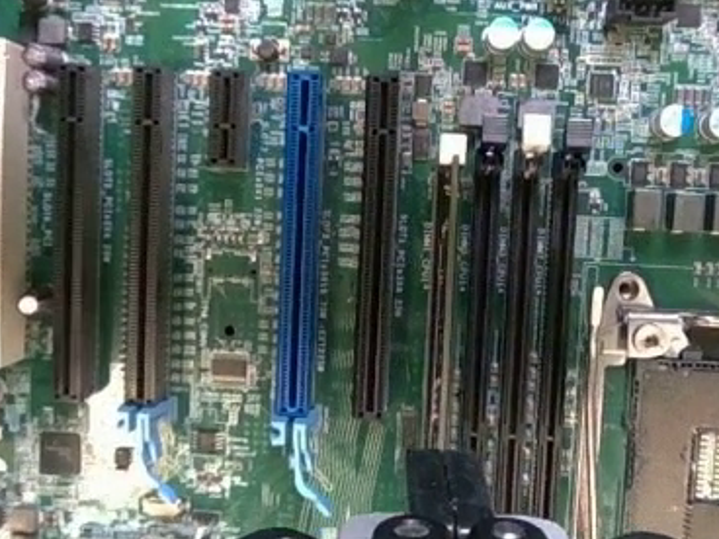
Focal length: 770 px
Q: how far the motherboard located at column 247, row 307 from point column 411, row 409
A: 2.1 inches
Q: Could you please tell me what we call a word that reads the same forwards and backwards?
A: A palindrome
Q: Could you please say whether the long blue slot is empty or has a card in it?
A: The long blue slot is empty.
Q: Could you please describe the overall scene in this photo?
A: The photo shows a close view of a green computer motherboard with several long vertical slots, most of them black and one blue. Memory slots stand to the right of them, with part of a CPU socket at the right edge. Dark gripper fingers reach in from the bottom.
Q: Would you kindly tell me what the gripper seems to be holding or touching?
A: Its dark fingertips appear to be at the lower end of a thin upright module in the leftmost memory slot.
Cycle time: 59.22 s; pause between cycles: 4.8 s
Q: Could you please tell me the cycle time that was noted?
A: 59.22 s
